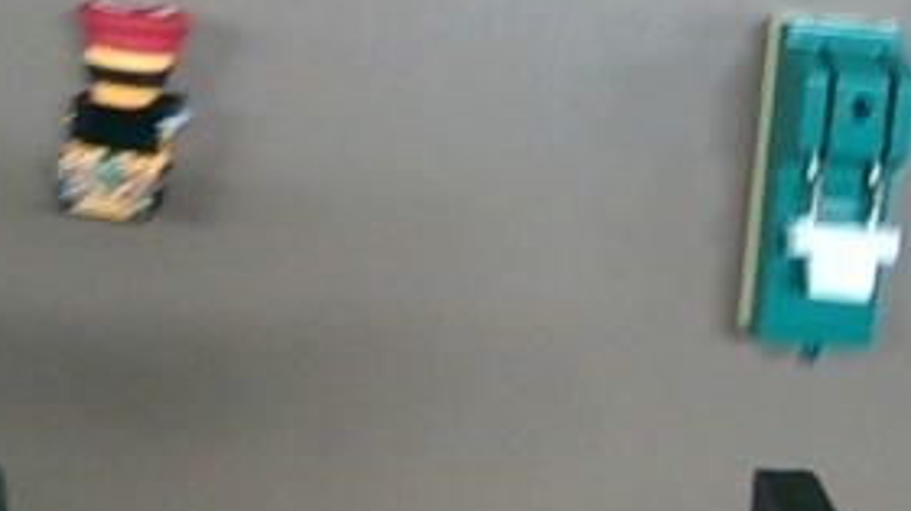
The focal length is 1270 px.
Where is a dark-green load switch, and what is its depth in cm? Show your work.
Pixel: (841, 79)
Opposite edges: (811, 357), (848, 17)
Size in pixels = sqrt((848 - 811)**2 + (357 - 17)**2) = 342 px
Actual size ~ 12.5 cm
Distance from the camera = focal length * actual size / size in pixels = 1270 * 12.5 / 342 = 46.4 cm
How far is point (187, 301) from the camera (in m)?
0.469
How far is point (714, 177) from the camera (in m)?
0.477
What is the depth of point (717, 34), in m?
0.473
